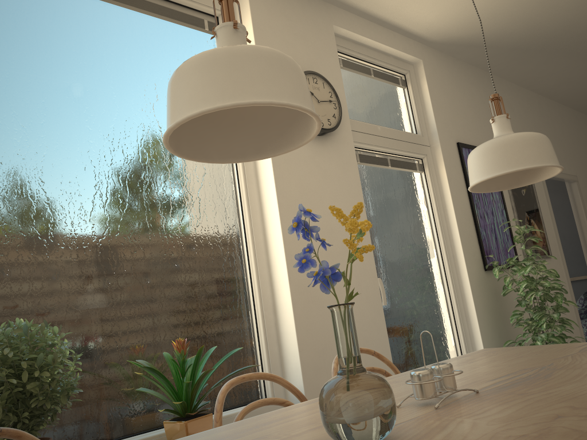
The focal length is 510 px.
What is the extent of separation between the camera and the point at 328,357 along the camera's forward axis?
8.26ft

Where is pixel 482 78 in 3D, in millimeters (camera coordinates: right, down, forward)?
(1681, -1225, 4525)

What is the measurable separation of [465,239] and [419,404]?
2827 millimetres

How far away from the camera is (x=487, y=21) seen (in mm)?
3765

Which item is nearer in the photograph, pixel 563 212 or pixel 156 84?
pixel 156 84

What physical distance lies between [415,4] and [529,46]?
142 cm

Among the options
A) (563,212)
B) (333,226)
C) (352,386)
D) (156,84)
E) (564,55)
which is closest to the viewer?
(352,386)

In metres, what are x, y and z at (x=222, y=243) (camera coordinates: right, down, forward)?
(-0.35, 0.13, 2.48)

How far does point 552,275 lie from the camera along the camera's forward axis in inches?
129

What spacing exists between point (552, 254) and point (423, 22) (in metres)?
2.43

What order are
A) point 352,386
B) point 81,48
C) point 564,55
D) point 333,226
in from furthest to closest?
point 564,55
point 333,226
point 81,48
point 352,386

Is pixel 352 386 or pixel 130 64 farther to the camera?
pixel 130 64

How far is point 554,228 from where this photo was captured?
15.5 feet

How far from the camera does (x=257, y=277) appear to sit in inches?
99.8

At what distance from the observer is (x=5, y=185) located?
191 cm

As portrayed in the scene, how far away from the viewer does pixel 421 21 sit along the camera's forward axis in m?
3.64

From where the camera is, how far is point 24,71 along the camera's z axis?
2.06 m

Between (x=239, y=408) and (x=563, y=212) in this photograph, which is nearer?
(x=239, y=408)

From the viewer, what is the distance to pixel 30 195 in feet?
6.42

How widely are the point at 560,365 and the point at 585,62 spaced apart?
445 cm

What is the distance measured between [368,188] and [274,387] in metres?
1.41

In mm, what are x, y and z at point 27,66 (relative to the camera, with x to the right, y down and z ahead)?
(-1084, -609, 2069)

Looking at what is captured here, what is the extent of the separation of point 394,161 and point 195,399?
2.18 metres
